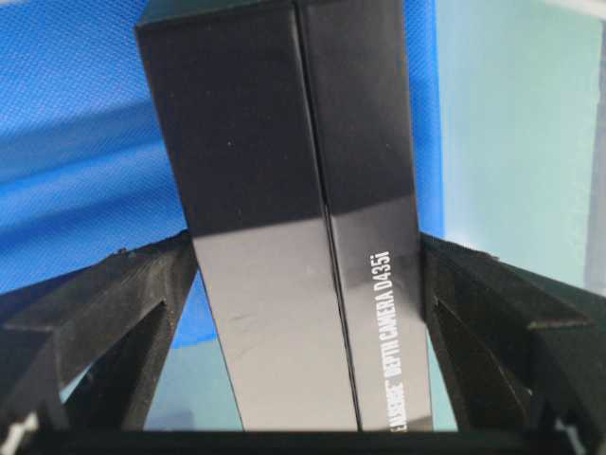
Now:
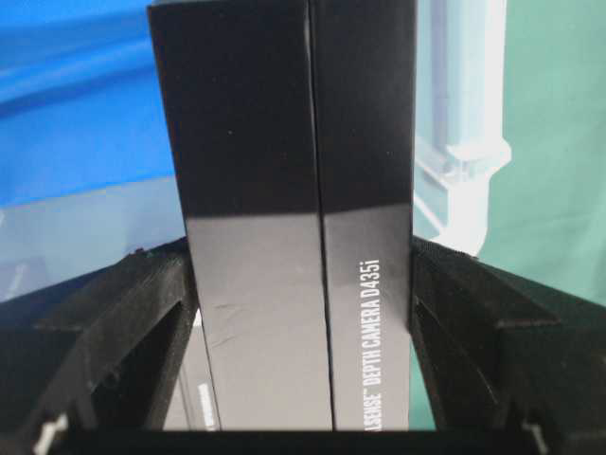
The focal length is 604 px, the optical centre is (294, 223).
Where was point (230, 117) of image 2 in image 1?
moved
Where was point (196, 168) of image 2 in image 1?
moved
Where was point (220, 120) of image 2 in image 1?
moved
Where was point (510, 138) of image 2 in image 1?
out of view
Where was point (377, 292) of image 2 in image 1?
moved
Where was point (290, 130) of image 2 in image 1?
moved
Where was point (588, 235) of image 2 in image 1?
out of view
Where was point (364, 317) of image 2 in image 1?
moved
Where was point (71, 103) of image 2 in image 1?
out of view
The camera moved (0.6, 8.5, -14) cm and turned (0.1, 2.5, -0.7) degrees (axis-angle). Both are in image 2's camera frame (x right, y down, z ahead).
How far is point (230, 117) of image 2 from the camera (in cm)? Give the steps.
Match in image 1: it moved, so can't triangulate
Depth by eye ~ 12.8 cm
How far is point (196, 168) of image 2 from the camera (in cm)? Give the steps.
Match in image 1: it moved, so can't triangulate
Depth by eye ~ 13.2 cm
